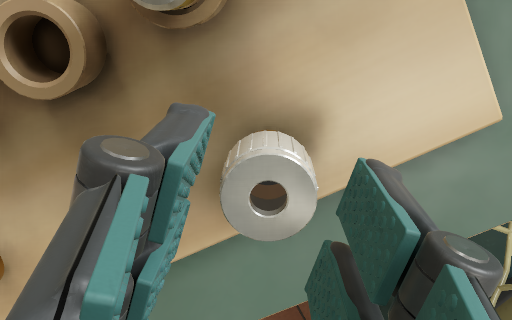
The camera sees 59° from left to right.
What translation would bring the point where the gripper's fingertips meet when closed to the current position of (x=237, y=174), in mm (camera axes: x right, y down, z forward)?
(-8, -16, 21)

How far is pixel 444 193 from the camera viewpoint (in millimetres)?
202

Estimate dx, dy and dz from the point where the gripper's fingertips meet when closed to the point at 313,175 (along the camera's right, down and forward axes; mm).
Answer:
(18, -15, 26)

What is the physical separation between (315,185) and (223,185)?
3.1 cm

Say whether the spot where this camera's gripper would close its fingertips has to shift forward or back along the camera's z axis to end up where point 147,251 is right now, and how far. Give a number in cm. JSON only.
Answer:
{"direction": "back", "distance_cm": 1.7}

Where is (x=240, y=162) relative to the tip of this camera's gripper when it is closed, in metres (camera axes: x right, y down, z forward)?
(-0.007, -0.020, 0.020)

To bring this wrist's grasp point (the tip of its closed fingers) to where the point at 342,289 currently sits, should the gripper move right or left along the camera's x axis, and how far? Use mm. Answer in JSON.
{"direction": "right", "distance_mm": 22}

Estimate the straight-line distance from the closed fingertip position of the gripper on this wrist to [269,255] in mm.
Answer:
91

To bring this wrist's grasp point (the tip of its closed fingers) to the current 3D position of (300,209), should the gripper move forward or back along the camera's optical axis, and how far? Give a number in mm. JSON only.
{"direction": "forward", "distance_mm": 25}

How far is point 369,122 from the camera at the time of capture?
0.600ft

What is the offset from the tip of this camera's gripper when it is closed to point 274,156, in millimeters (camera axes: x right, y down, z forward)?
(4, -22, 19)

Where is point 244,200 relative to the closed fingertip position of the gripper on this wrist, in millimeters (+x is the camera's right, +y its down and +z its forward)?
(-6, -7, 24)

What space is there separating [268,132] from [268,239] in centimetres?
3.9

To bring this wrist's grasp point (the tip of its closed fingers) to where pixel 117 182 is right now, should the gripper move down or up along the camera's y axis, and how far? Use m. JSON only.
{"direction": "up", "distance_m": 0.017}

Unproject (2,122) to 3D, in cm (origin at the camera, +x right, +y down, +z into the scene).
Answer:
(-10.5, -1.6, 18.6)

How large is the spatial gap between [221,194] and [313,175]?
0.105 ft

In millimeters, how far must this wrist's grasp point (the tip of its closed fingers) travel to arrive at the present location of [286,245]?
89

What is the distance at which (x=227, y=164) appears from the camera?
0.512 feet

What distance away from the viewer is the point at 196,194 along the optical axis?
0.20 meters

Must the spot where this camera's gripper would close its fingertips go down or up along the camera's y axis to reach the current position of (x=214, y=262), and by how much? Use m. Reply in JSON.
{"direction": "down", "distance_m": 0.029}
